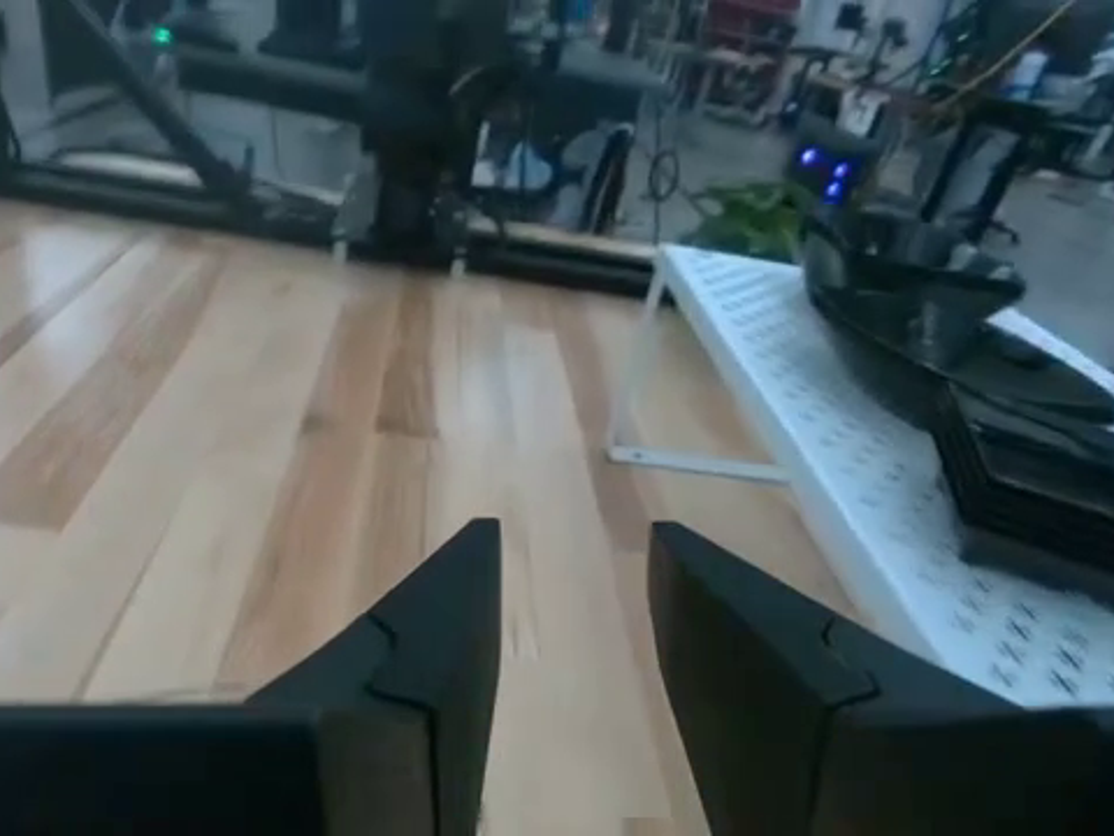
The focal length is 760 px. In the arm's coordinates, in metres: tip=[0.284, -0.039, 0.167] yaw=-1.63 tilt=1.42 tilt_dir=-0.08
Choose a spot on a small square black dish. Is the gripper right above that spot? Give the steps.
Small square black dish: pixel (1089, 519)
Going straight down, the gripper lands: below the image
Offset right in the image ≈ 0.137 m
Offset up in the image ≈ 0.062 m
Image right, in the arm's axes = (cos(yaw), sin(yaw)) = (cos(-1.63), sin(-1.63)) = (-0.059, -0.998)
Image up, in the arm's axes = (-sin(yaw), cos(yaw)) = (0.998, -0.059)
Move = offset right * image right + offset up * image up = 0.137 * (-0.059, -0.998) + 0.062 * (0.998, -0.059) = (0.054, -0.140) m
Target = tip + move = (0.284, -0.039) + (0.054, -0.140) = (0.338, -0.179) m
Distance to move = sqrt(0.054^2 + (-0.140)^2) = 0.150 m
Lined up (within 0.02 m)? 0.150 >= 0.02, so no
